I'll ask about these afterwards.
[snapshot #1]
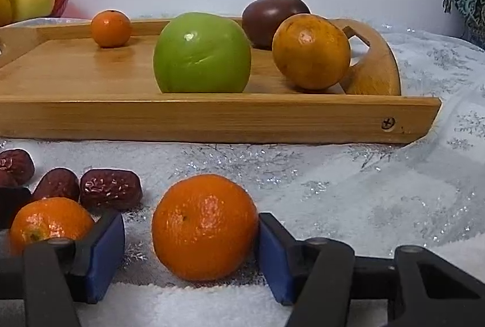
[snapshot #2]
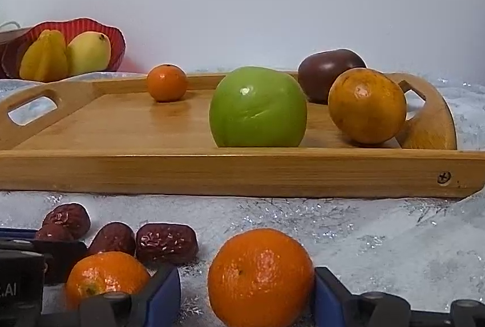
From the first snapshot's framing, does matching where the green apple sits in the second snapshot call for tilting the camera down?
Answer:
no
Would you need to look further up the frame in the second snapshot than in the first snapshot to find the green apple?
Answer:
no
